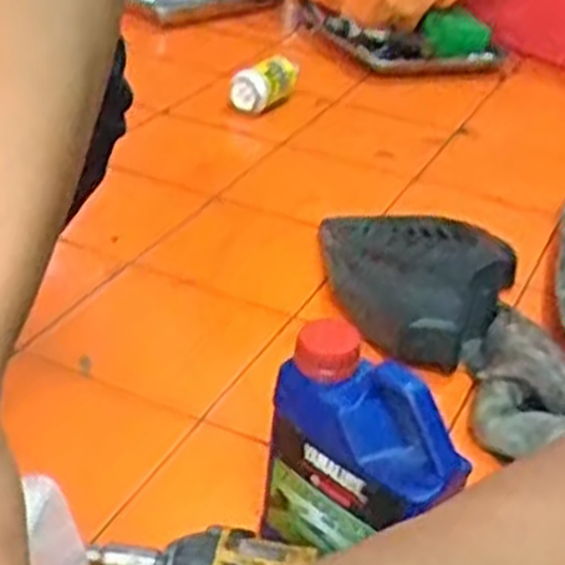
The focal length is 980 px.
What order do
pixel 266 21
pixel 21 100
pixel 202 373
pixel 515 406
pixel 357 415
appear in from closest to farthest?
pixel 21 100 < pixel 357 415 < pixel 515 406 < pixel 202 373 < pixel 266 21

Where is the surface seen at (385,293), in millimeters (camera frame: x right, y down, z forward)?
(105, 11, 1007)

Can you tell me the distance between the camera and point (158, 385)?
101.0cm

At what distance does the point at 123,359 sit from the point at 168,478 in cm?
18.5

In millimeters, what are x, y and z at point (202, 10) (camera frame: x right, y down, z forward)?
(-142, -478, 1751)

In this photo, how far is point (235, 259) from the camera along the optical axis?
3.713 ft

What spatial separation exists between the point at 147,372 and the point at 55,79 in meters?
0.64

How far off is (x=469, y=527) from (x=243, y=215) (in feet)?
3.06

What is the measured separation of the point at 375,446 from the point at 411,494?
1.53 inches

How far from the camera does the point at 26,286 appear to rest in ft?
1.30

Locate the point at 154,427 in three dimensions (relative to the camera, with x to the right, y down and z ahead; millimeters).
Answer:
(-116, 132, 887)

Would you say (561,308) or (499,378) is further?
(561,308)

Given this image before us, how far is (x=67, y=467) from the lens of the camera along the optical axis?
3.019 feet

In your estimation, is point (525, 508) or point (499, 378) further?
point (499, 378)

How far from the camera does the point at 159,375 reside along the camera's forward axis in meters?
1.01

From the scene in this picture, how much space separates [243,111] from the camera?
4.941 feet

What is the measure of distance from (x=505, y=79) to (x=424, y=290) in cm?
74.4

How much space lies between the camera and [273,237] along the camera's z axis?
3.802 feet

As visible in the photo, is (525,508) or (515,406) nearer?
(525,508)

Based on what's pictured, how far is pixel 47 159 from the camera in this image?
410 mm

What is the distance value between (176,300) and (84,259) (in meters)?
0.13

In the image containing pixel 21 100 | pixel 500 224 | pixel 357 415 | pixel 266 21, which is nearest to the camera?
pixel 21 100

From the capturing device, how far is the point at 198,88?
1.50 meters
